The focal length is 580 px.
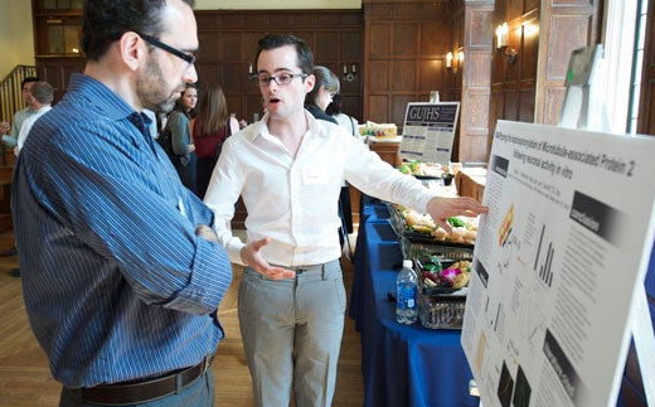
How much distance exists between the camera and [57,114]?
3.50 feet

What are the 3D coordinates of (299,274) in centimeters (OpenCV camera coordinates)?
(-9, 23, 188)

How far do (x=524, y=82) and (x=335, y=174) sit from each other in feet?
13.3

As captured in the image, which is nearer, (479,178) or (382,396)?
(382,396)

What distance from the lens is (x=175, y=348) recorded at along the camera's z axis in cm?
122

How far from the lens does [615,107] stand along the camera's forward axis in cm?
406

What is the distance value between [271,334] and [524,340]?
1.12 metres

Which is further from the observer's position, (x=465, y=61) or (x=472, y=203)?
(x=465, y=61)

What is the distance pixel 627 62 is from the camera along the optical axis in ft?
13.5

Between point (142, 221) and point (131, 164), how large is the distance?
11 cm

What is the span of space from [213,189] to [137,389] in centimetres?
83

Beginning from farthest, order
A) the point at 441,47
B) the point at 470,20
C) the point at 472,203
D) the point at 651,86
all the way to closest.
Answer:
the point at 441,47 > the point at 470,20 > the point at 651,86 > the point at 472,203

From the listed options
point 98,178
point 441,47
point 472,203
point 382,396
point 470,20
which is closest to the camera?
point 98,178

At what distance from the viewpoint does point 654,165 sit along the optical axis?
0.60 meters

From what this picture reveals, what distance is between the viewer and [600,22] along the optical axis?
14.7ft

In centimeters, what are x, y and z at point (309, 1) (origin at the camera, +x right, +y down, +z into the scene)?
(-36, -398, 1146)

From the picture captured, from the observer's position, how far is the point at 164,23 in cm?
114

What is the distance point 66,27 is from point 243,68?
14.4 ft

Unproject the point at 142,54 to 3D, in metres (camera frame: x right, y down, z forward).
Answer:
(-0.37, -0.29, 1.14)

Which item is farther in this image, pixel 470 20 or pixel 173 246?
pixel 470 20

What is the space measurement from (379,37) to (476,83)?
259 centimetres

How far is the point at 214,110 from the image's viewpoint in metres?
4.70

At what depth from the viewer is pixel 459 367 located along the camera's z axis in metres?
1.70
